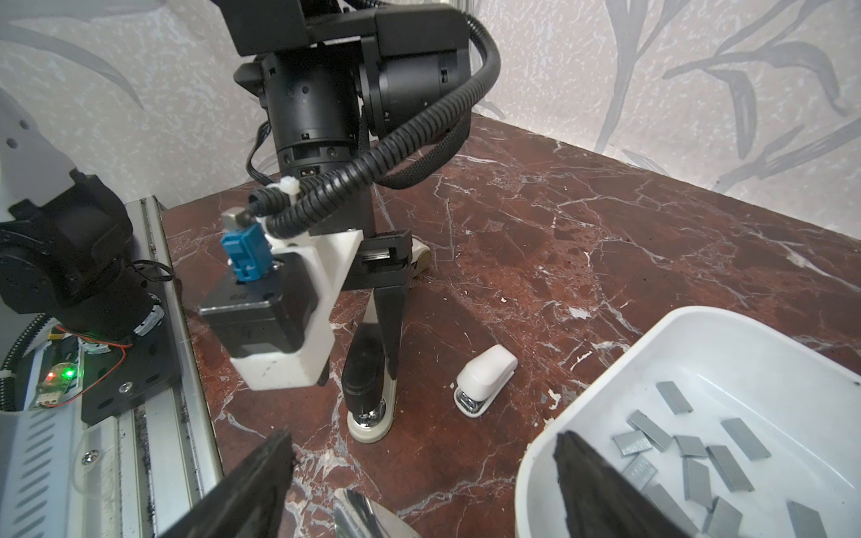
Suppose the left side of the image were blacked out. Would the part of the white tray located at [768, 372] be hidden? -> No
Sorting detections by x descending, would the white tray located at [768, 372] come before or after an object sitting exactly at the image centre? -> Before
